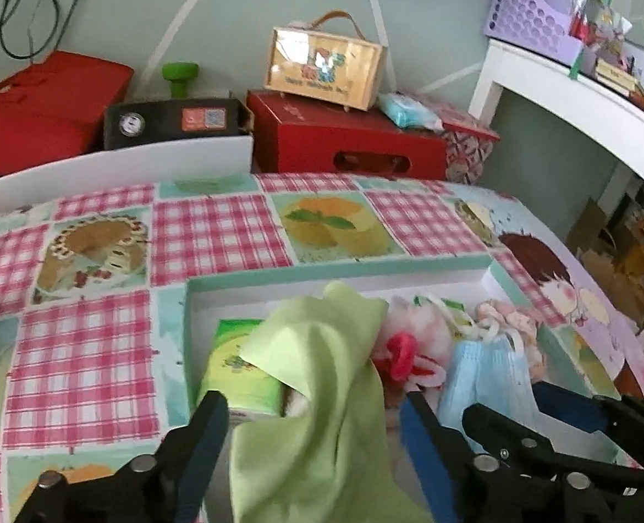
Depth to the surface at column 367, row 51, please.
About 0.499 m
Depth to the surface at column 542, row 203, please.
About 1.189 m
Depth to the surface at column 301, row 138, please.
About 0.485 m
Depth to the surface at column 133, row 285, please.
About 0.243 m
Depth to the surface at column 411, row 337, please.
About 0.158 m
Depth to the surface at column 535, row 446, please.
About 0.090 m
